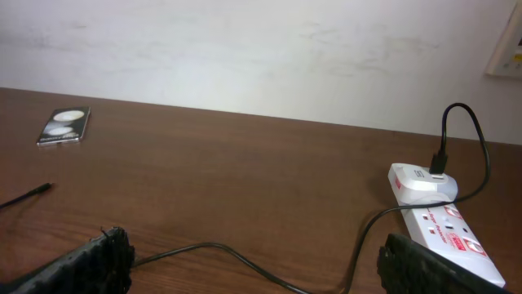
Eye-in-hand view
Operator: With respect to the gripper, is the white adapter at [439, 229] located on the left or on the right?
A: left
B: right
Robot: B
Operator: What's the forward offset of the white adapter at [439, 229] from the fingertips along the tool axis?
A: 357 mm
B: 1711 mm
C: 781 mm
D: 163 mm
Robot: D
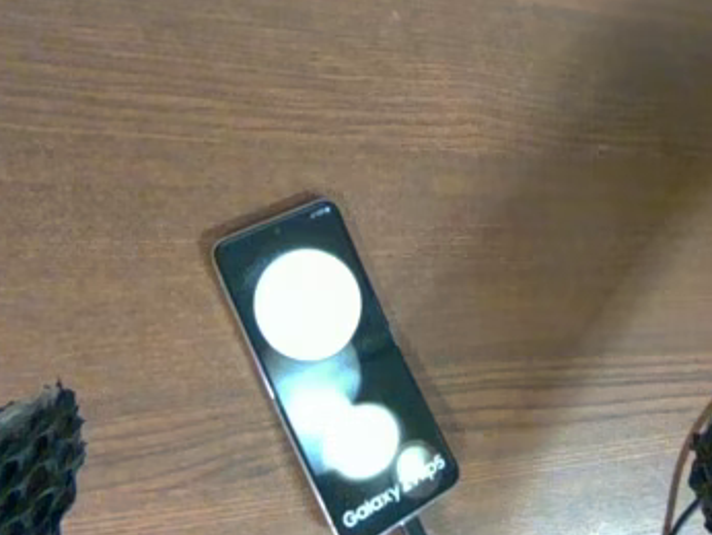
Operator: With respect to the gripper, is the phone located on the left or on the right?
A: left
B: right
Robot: A
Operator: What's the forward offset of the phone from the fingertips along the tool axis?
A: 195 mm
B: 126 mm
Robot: A
